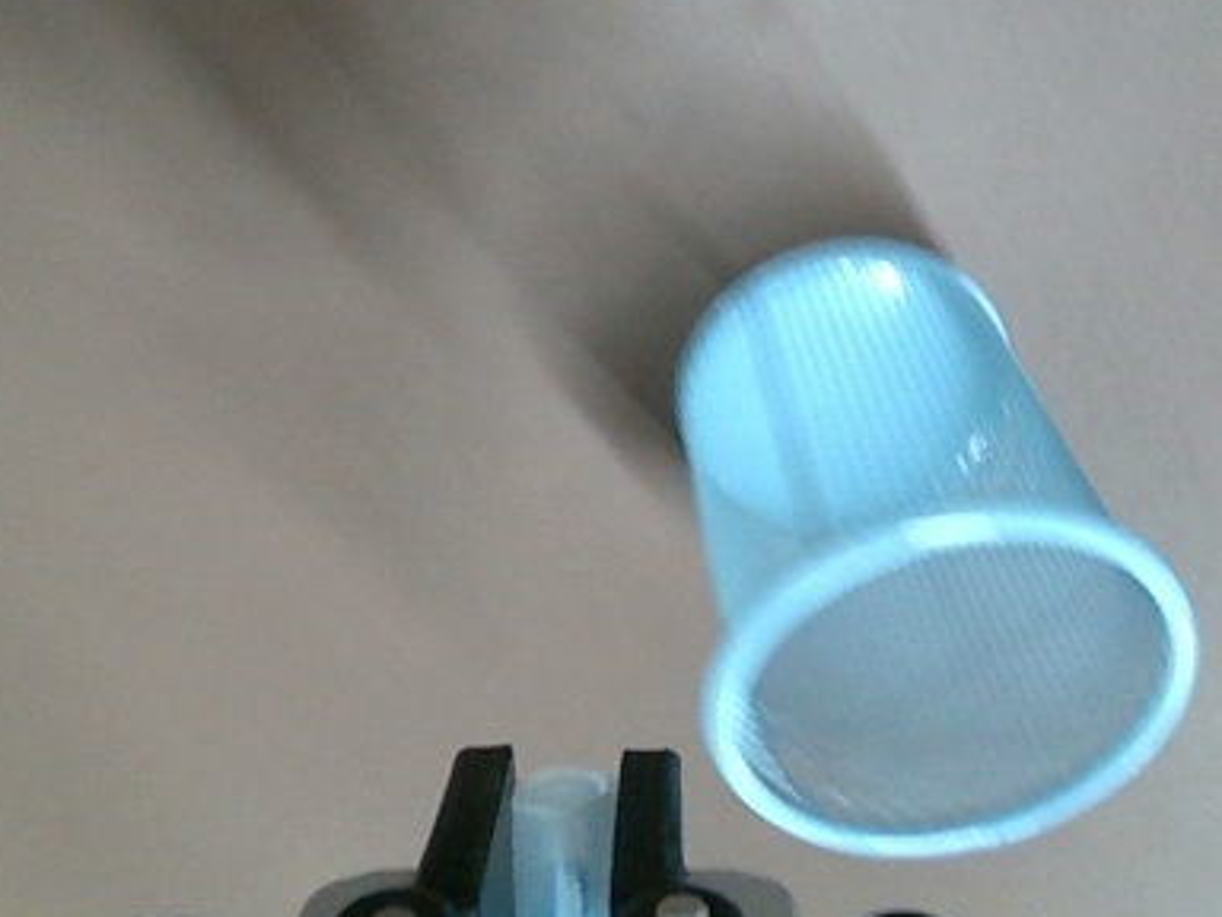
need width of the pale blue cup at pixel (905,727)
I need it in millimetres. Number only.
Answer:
79
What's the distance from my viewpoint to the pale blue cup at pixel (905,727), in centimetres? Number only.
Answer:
26.3
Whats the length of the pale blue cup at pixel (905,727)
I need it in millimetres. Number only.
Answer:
127
